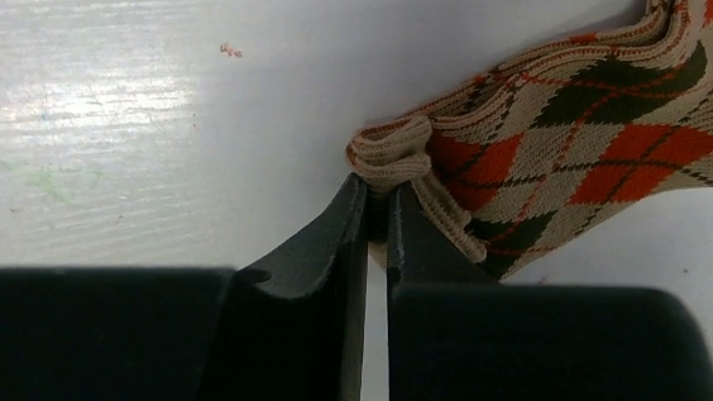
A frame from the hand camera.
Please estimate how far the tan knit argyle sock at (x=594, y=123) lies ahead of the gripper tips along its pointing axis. about 2.3 cm
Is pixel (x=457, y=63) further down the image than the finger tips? no
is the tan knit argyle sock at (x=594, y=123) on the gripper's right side yes
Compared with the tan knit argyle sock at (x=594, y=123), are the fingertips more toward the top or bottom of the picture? bottom
